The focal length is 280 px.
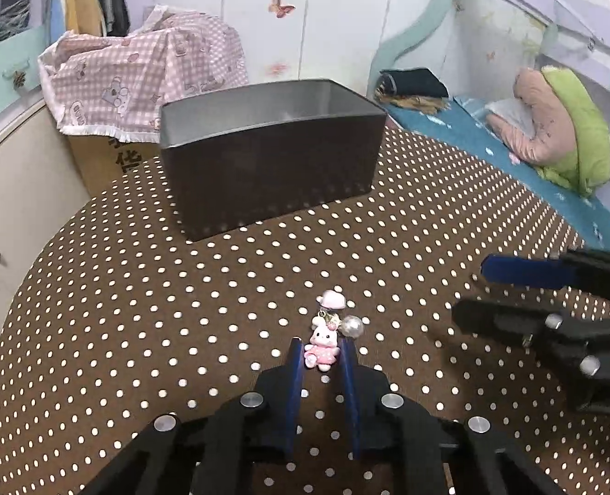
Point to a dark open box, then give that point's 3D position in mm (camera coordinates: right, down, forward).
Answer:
[272, 183], at (-20, -39, 172)

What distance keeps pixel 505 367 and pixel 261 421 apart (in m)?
0.135

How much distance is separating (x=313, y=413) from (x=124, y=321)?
0.374 ft

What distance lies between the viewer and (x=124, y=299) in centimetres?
14.3

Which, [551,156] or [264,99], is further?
[551,156]

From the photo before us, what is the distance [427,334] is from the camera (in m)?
0.136

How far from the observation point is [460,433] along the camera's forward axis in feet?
0.190

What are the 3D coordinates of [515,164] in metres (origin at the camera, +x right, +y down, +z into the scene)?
(0.909, -0.395, 0.965)

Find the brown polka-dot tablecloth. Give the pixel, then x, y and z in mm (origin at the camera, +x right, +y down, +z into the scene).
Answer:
(139, 317), at (-94, 37, 138)

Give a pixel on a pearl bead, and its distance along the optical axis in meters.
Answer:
(352, 327), 0.127 meters

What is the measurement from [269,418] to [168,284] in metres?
0.112

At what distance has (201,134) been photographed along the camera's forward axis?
0.701ft

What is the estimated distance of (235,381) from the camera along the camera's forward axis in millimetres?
118

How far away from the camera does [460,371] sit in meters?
0.121

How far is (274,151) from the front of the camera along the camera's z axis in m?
0.155

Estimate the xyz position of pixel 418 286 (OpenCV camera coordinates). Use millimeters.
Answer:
(66, 22, 157)

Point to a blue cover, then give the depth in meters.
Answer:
(484, 137), 1.103 meters

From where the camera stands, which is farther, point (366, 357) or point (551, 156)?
point (551, 156)

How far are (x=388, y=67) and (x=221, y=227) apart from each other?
1515mm

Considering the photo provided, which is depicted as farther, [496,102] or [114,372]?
[496,102]

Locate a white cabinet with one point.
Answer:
(5, 206)

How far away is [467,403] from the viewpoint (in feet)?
0.355
